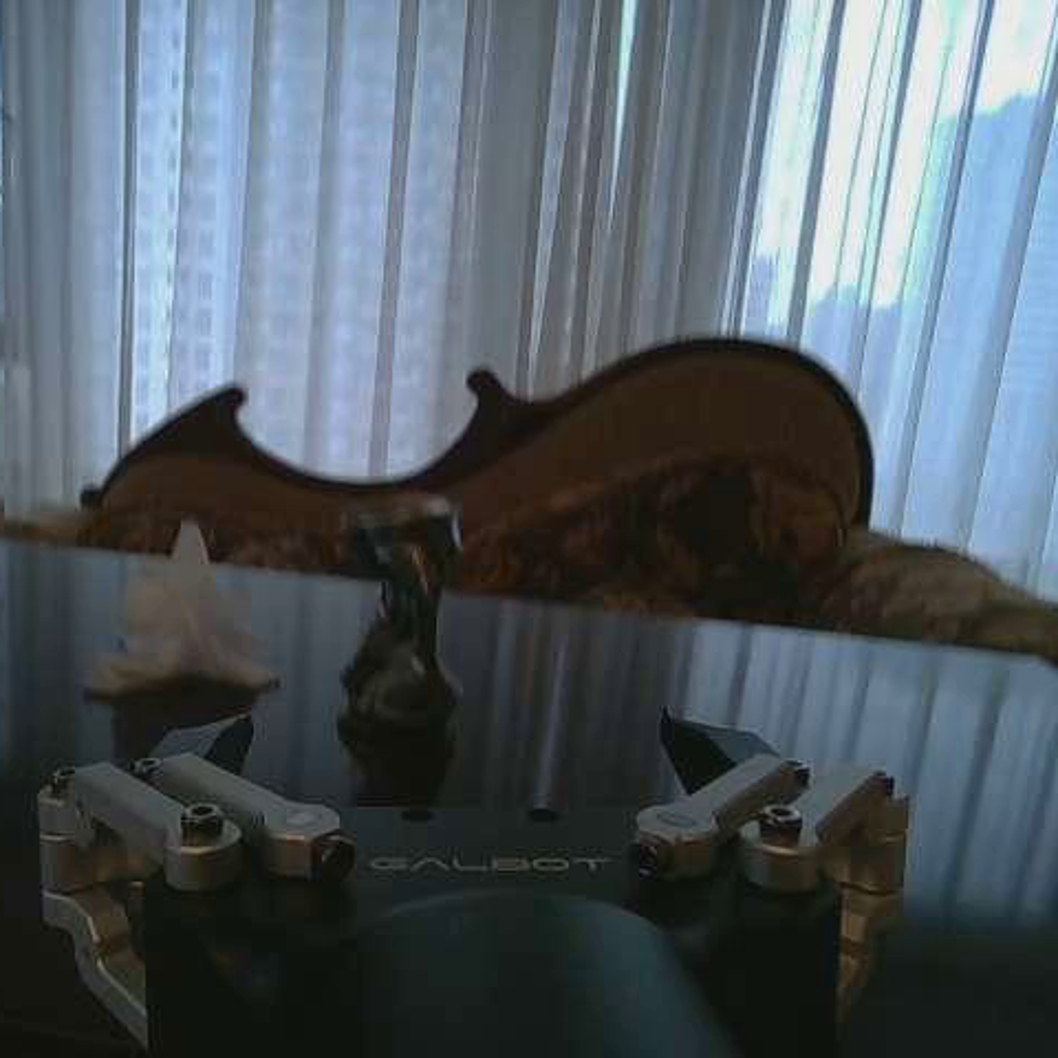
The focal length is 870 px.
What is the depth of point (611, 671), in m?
0.484
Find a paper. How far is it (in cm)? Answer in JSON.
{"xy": [179, 629], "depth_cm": 40.7}
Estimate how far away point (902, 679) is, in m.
0.505
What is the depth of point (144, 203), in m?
2.421
